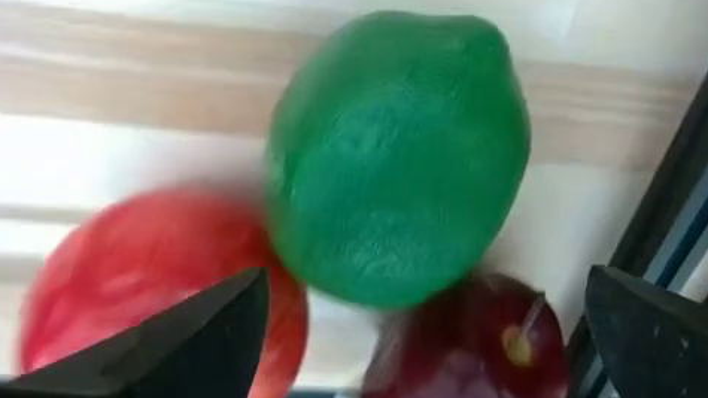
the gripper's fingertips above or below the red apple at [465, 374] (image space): above
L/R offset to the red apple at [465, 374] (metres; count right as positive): 0.015
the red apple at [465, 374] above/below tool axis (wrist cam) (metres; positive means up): -0.045
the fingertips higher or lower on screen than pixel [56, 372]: higher
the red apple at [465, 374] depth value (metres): 0.148
